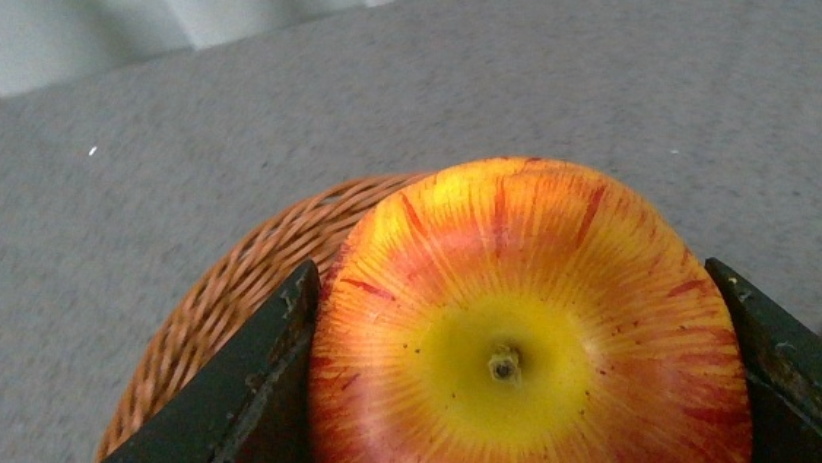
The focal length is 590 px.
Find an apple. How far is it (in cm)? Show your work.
Pixel: (524, 332)
Edges: (317, 323), (730, 323)
Span in the image = 730 − 317 = 413 px
Physical span ≈ 5.7 cm
Distance from the camera = focal length × physical span ÷ span in the image = 590 × 5.7 ÷ 413 = 8.1 cm
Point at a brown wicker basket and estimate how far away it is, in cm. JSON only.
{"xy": [310, 230], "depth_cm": 26.9}
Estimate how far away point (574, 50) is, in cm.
40.5
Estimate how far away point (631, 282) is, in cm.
8.0
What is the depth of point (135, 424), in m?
0.221
